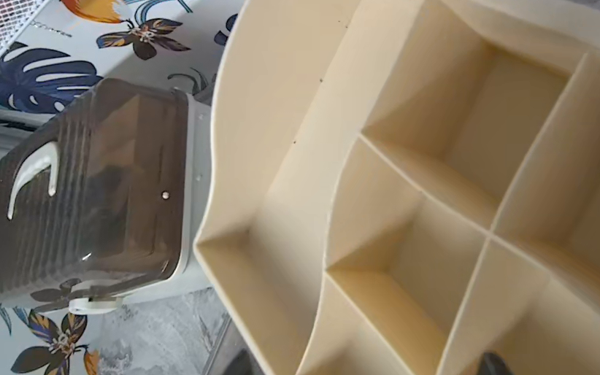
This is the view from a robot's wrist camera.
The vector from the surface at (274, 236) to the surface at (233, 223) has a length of 2.4 centimetres.
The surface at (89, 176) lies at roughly 48.6 centimetres from the camera.
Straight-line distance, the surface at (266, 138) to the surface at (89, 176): 29.6 centimetres.
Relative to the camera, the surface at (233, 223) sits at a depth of 26.4 centimetres.
